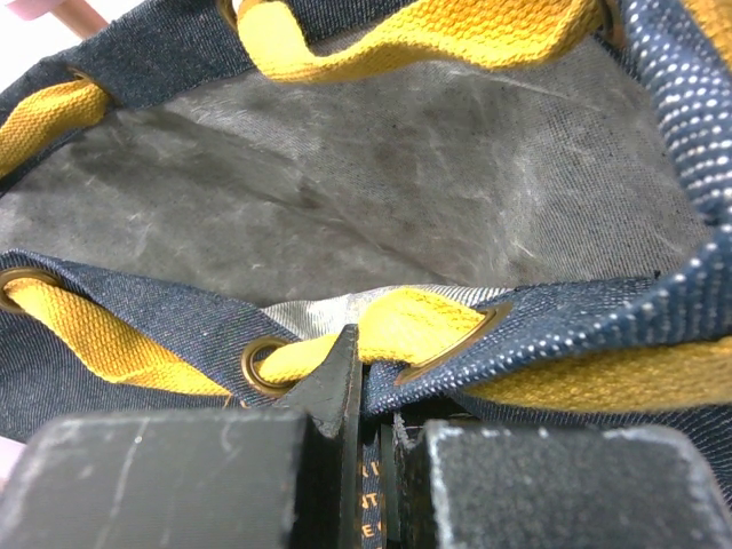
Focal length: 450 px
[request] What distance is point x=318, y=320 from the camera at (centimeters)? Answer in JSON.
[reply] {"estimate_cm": 19.7}
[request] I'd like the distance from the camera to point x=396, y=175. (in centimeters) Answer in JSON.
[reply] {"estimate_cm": 20.3}
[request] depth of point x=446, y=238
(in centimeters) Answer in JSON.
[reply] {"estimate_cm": 20.8}
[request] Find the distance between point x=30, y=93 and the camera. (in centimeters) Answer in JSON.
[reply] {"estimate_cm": 22.7}
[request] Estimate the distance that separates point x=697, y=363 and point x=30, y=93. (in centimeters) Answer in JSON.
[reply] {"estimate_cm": 29.6}
